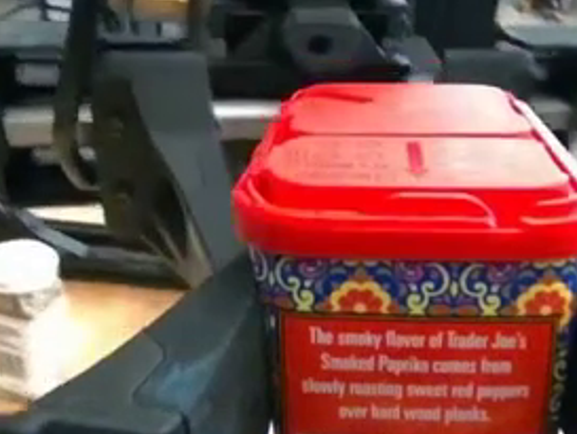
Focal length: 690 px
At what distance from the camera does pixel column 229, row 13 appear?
204 mm.
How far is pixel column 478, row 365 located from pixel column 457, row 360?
3 mm.
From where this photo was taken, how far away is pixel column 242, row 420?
83 mm.
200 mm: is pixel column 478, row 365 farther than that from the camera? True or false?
False.
